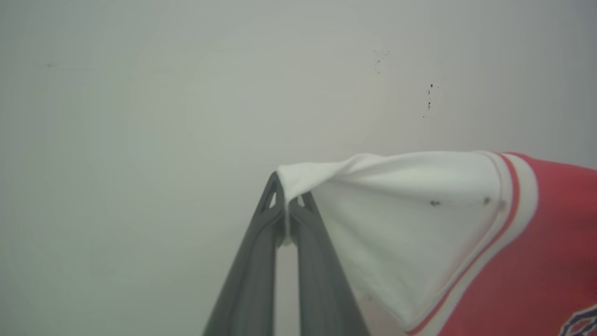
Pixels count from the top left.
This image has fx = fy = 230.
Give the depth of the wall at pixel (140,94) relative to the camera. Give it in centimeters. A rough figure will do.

About 35 cm from the camera.

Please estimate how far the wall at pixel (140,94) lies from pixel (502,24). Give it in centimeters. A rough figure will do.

Somewhere around 67 cm.

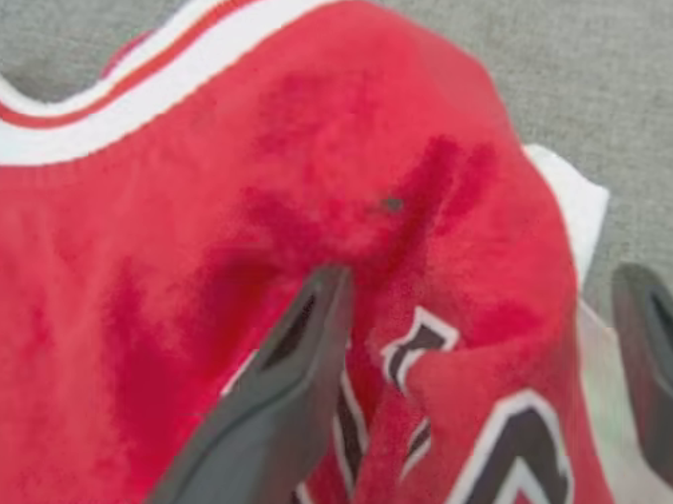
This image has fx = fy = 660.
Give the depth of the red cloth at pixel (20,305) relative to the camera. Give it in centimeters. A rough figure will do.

About 13 cm from the camera.

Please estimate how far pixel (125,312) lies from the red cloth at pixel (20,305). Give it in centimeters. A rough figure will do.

Somewhere around 3 cm.

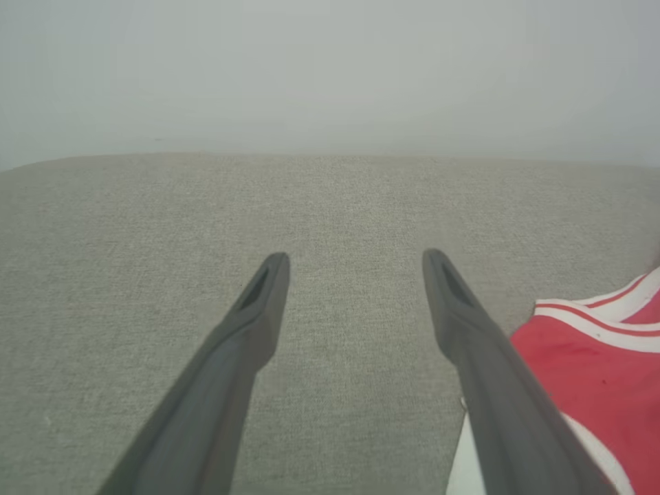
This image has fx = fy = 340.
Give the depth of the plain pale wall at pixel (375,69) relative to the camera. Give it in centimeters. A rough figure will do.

About 45 cm from the camera.

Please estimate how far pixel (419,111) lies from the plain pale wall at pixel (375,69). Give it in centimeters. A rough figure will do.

Somewhere around 9 cm.

